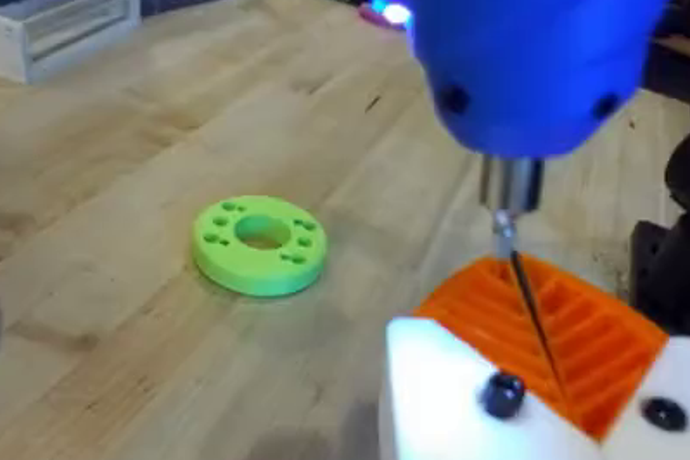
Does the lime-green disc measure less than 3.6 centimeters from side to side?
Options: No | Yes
No
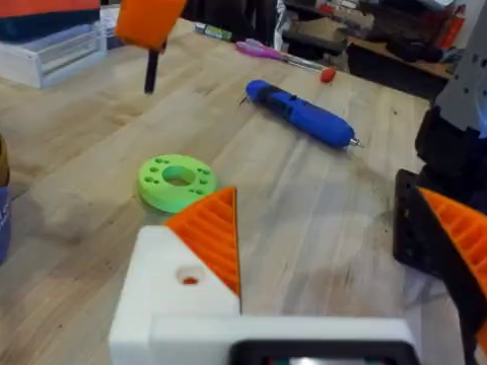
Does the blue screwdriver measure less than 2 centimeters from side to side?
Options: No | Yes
No
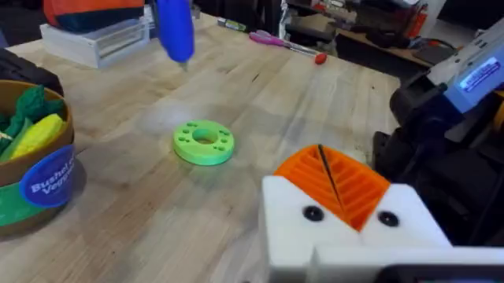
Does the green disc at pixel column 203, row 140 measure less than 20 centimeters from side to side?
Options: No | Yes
Yes
